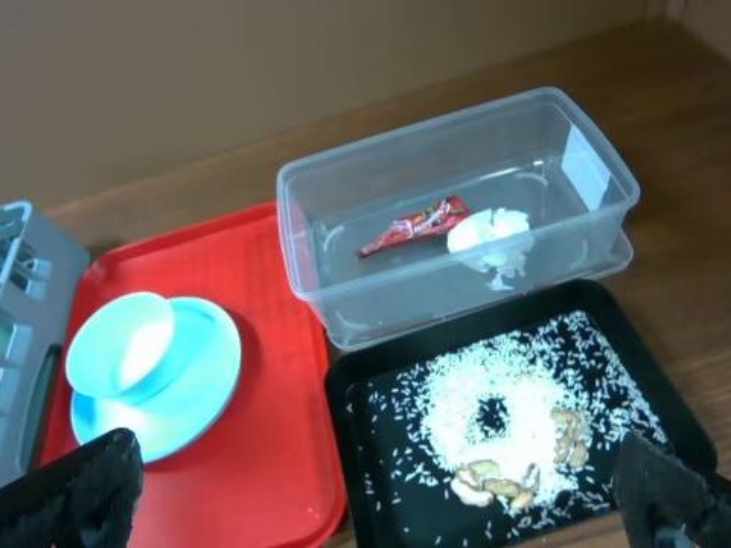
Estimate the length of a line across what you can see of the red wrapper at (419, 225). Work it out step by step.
Physical span ≈ 13.3 cm
Edge pixels: (356, 253), (465, 207)
Span in pixels = √((465 − 356)² + (253 − 207)²) = 118 px
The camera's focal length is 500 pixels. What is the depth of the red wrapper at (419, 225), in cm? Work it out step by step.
Depth = focal length × physical span / span in pixels = 500 × 13.3 / 118 = 56.4 cm
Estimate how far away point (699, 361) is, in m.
0.423
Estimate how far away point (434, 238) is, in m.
0.552
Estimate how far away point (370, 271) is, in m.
0.546
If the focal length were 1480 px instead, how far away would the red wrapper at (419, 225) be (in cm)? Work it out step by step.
Depth = focal length × physical span / span in pixels = 1480 × 13.3 / 118 = 166.8 cm
